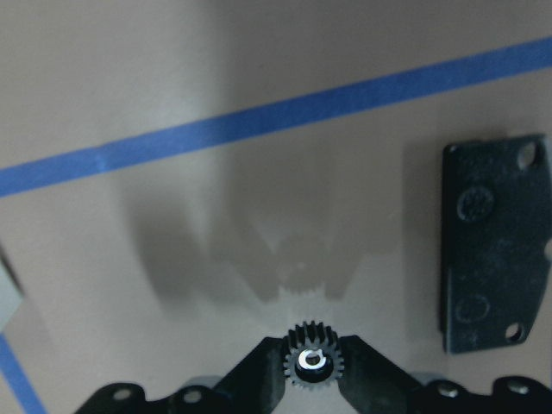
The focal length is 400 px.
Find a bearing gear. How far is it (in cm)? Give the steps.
Location: (313, 360)
Endpoints: (302, 323), (319, 385)
Size in the image = sqrt((319 - 302)**2 + (385 - 323)**2) = 64 px
True size ~ 2.2 cm
Depth = focal length * true size / size in the image = 400 * 2.2 / 64 = 13.8 cm
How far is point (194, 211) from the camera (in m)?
0.15
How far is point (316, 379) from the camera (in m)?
0.13
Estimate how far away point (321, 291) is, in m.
0.17
